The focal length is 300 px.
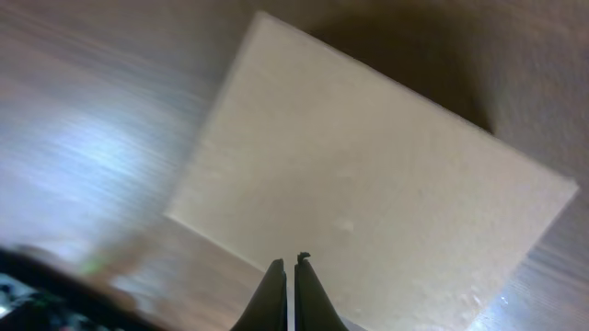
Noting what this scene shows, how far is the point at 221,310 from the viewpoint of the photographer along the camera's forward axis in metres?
0.374

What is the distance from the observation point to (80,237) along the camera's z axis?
1.253 feet

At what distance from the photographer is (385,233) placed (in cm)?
18.7

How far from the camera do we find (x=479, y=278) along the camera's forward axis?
183 millimetres

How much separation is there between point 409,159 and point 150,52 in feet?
0.838

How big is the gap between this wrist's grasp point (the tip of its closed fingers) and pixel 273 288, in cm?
2.3

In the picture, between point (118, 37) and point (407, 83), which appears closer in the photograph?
point (407, 83)

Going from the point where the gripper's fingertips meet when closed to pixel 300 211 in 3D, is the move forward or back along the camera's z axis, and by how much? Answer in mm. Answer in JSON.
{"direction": "forward", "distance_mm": 97}

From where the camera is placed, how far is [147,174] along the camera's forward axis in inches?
12.97

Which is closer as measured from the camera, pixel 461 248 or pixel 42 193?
pixel 461 248

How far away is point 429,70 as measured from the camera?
0.243 meters

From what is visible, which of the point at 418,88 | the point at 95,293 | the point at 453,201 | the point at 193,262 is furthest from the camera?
the point at 95,293

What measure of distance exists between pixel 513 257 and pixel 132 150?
34.6cm

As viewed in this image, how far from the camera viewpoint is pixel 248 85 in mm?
177

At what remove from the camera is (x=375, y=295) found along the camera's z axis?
0.201 metres

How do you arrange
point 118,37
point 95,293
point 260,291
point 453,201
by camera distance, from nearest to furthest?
point 260,291 < point 453,201 < point 118,37 < point 95,293

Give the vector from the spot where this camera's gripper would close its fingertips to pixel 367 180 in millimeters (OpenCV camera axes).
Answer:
(45, -25, 83)

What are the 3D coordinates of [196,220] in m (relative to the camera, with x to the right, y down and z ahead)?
(-0.066, 0.039, 0.207)

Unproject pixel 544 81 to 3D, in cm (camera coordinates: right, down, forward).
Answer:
(19.6, -6.5, 22.9)

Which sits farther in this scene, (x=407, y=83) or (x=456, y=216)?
(x=407, y=83)

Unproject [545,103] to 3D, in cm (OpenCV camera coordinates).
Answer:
(20.0, -4.9, 23.4)

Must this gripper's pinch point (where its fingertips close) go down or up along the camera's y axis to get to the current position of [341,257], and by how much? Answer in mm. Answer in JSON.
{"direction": "down", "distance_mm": 27}

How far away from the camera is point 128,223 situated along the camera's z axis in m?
0.357

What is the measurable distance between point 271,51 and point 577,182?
0.897 feet

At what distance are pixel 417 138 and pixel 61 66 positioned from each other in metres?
0.352

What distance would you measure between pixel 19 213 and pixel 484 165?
0.521m

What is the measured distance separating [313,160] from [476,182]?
9.2 cm
